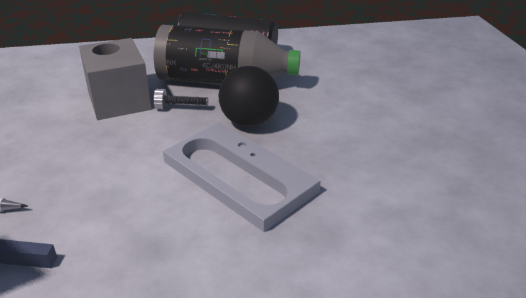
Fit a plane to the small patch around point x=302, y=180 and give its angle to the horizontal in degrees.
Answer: About 0 degrees.
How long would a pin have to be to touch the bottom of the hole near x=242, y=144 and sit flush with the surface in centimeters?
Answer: About 0.3cm.
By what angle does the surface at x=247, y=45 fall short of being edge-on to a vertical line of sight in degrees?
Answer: About 55 degrees.
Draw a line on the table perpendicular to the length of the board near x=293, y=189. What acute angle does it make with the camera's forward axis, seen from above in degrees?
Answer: About 44 degrees.
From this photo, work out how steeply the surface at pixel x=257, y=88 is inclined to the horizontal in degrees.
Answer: About 48 degrees.
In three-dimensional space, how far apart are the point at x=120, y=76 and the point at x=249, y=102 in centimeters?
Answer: About 15.0cm.
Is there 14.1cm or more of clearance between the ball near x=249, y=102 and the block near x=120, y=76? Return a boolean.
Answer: False
